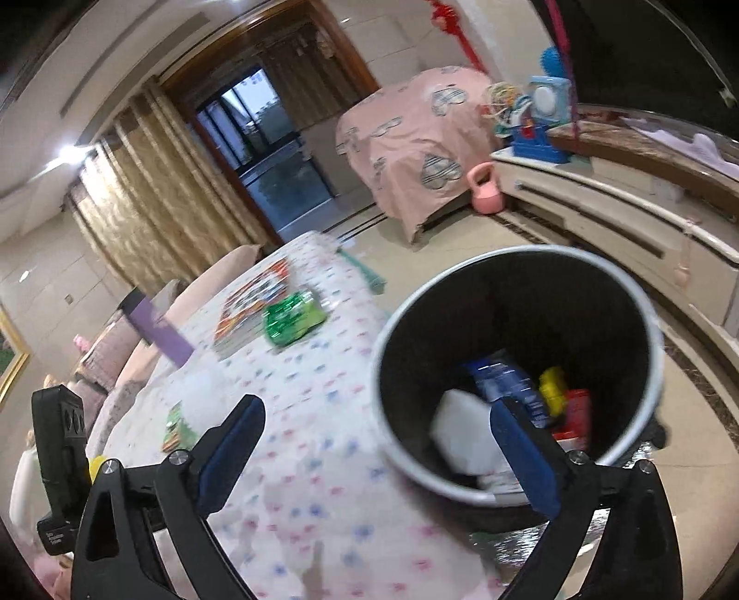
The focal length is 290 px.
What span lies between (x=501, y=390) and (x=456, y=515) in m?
0.14

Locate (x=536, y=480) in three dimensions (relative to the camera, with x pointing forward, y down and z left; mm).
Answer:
(65, 50, -49)

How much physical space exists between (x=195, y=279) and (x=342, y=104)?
2.62 m

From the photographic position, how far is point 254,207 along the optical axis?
213.5cm

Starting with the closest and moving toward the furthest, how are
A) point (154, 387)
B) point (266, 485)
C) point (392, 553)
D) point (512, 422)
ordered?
point (512, 422) → point (392, 553) → point (266, 485) → point (154, 387)

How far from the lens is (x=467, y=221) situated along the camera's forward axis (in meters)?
1.38

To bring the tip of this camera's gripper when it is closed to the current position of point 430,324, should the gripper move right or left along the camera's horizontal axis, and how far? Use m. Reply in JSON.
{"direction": "right", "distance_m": 0.048}

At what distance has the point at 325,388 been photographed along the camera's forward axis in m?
0.26

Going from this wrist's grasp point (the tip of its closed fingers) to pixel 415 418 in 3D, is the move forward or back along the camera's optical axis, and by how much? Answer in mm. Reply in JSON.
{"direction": "forward", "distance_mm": 86}

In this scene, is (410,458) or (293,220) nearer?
(410,458)

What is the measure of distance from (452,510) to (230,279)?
1.85 meters

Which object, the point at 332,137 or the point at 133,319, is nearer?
the point at 133,319

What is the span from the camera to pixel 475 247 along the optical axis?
119.1 centimetres

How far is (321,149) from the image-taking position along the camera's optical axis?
10.064 feet

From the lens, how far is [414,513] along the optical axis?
0.14m

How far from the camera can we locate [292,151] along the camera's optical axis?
3092 mm

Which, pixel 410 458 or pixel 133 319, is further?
pixel 133 319

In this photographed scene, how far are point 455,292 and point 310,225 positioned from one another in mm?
3045

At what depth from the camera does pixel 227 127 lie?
271.9 cm

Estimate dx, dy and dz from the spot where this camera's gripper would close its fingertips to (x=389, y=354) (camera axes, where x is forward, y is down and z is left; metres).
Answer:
(0.094, -0.006, -0.010)

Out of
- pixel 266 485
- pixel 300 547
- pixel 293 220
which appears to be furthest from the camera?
pixel 293 220

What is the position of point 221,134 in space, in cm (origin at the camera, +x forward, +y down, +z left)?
(274.9, -239.1, 201.4)

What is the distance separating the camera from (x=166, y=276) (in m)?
2.12

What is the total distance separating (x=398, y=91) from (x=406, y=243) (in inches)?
43.73

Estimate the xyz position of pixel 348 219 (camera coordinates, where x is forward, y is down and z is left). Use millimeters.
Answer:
(2470, -874, 249)

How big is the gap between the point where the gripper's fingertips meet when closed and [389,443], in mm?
44

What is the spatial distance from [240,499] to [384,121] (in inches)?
72.02
